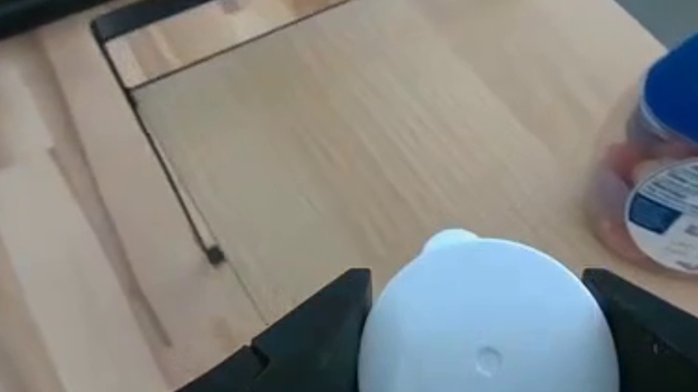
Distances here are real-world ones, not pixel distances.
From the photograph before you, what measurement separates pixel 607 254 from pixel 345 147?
0.324 ft

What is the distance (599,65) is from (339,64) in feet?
0.34

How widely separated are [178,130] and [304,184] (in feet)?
0.16

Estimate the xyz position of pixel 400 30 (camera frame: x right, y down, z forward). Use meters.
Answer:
(0.022, -0.068, 0.245)

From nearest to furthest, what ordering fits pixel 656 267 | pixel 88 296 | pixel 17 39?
pixel 656 267, pixel 88 296, pixel 17 39

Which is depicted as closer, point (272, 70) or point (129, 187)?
point (272, 70)

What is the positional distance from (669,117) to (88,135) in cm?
35.6

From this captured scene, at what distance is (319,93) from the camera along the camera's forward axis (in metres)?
0.23

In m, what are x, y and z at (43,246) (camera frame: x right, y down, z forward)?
(-0.170, 0.029, 0.363)

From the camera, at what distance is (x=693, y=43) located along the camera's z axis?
0.14 meters

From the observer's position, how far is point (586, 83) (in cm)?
23.0

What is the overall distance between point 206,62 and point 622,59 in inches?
6.57

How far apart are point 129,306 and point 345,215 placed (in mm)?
191

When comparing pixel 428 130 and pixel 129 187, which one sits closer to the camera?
pixel 428 130

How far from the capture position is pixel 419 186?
209 mm

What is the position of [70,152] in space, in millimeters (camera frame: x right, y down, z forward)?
(-169, -27, 394)

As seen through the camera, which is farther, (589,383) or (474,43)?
(474,43)

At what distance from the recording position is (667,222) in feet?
0.53

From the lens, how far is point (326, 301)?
0.297 ft

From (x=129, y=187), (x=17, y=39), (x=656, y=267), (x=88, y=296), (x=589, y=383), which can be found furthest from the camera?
(x=17, y=39)

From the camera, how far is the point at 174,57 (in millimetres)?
431

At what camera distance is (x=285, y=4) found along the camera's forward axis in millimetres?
456

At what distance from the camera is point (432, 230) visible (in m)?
0.20
